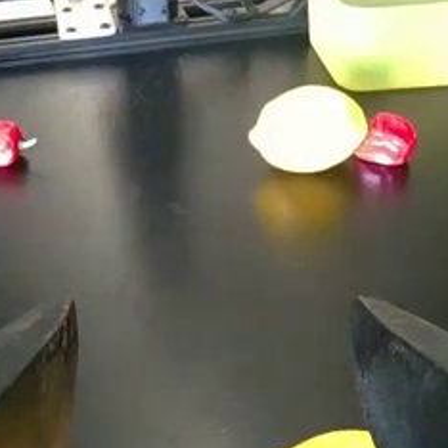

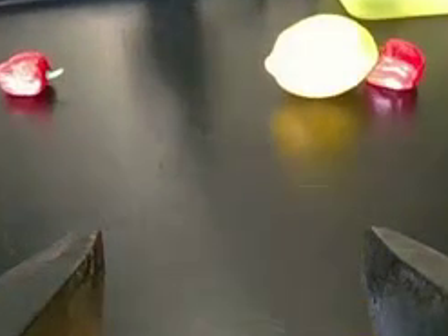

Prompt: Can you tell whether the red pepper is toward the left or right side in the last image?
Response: left

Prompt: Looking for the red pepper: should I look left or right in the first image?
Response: right

